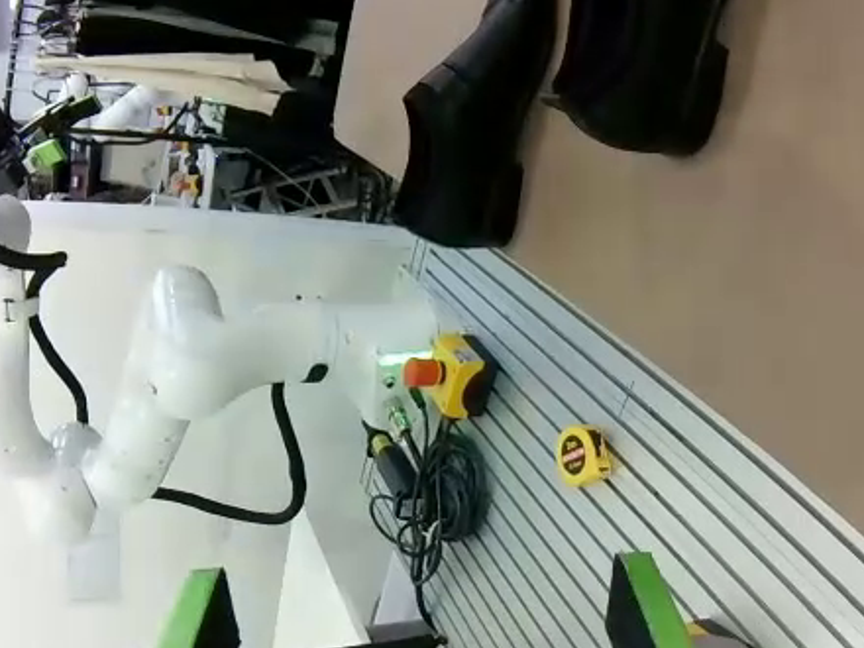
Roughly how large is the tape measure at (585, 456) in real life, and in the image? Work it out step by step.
Real size ≈ 5.8 cm
Edges: (585, 427), (585, 486)
Apparent size = 486 - 427 = 59 px
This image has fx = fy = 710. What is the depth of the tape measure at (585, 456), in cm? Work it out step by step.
Depth = focal length × real size / apparent size = 710 × 5.8 / 59 = 69.8 cm
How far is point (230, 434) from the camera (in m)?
2.170
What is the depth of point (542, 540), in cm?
78.0
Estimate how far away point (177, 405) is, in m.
0.828
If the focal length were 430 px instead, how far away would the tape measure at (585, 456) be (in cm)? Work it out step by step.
Depth = focal length × real size / apparent size = 430 × 5.8 / 59 = 42.3 cm
